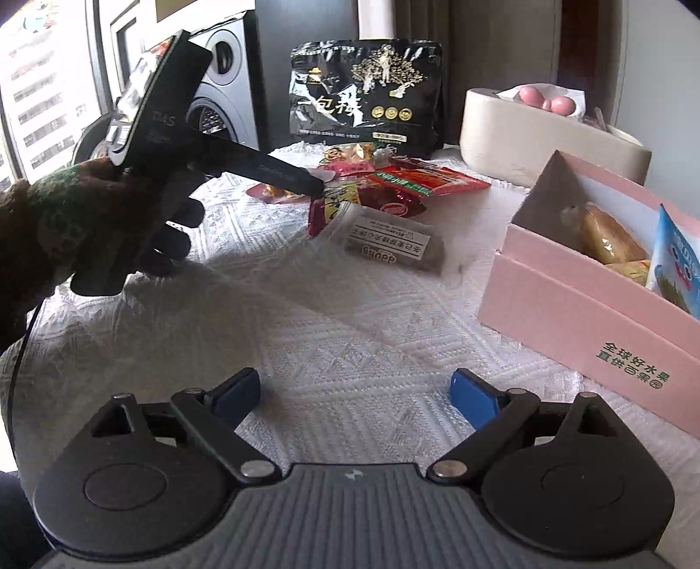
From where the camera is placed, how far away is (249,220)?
285 mm

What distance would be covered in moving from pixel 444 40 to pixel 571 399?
867mm

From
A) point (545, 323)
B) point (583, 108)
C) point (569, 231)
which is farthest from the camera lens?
point (583, 108)

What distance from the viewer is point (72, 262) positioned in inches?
5.84

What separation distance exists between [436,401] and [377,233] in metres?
0.136

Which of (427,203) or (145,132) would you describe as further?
(427,203)

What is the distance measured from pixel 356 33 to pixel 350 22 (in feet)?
0.267

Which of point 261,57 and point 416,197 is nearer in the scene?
point 416,197

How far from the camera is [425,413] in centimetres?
13.8

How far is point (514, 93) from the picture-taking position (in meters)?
0.301

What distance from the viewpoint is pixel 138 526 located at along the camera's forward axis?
0.034 metres

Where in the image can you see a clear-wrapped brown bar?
(393, 243)

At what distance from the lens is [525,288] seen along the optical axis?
15.1 centimetres

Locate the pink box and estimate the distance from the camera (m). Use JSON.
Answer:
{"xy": [582, 306], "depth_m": 0.132}

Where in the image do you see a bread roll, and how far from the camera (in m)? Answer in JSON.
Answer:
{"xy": [608, 236], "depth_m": 0.195}

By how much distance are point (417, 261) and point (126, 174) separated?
0.200m

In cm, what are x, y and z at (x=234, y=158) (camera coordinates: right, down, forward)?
(-7.4, -8.5, 18.1)

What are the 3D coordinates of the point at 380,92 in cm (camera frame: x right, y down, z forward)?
(3.5, -26.7, 37.4)

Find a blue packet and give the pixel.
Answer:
(676,267)

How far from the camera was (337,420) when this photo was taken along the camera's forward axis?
0.450 feet

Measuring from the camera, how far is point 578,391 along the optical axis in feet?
0.466
